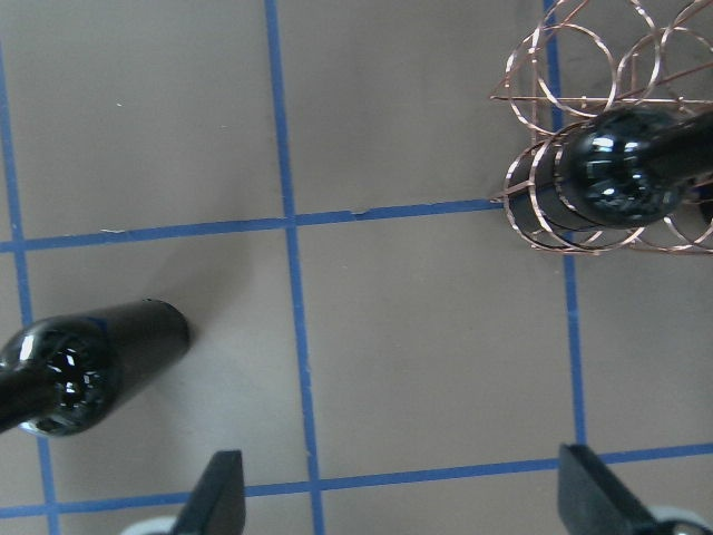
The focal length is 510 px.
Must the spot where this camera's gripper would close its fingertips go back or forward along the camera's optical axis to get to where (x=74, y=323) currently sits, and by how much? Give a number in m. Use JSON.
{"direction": "forward", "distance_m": 0.151}

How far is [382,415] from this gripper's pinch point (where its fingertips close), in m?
0.311

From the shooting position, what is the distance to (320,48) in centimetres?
44.4

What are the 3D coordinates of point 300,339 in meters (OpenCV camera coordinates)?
(-0.056, 0.067, 0.457)

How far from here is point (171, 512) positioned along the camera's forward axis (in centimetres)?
46.4

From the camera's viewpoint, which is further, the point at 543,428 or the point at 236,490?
the point at 543,428

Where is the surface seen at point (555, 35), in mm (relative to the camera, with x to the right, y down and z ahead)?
(167, -199, 446)

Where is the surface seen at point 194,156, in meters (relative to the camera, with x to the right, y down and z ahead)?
(-0.147, -0.093, 0.448)

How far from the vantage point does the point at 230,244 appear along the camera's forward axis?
17.79 inches

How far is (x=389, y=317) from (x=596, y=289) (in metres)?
0.186

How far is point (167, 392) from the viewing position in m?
0.458

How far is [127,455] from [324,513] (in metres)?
0.185

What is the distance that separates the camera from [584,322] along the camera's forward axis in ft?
1.507

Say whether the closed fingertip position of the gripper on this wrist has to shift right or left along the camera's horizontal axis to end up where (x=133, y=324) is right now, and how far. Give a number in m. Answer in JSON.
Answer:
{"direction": "left", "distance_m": 0.171}

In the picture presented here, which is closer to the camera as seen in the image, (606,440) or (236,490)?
(236,490)

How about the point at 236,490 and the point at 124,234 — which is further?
the point at 124,234

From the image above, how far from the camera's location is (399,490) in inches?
18.31

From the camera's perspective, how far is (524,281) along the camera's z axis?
17.99 inches

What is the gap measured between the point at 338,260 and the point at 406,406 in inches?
5.68

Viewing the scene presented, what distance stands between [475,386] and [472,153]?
0.207 meters

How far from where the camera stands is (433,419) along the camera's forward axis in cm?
46.2

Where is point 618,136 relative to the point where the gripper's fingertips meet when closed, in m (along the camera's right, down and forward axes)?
(0.130, -0.130, 0.123)

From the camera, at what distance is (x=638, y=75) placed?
0.450 meters

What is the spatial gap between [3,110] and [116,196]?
0.122 metres

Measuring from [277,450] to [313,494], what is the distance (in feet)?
0.168
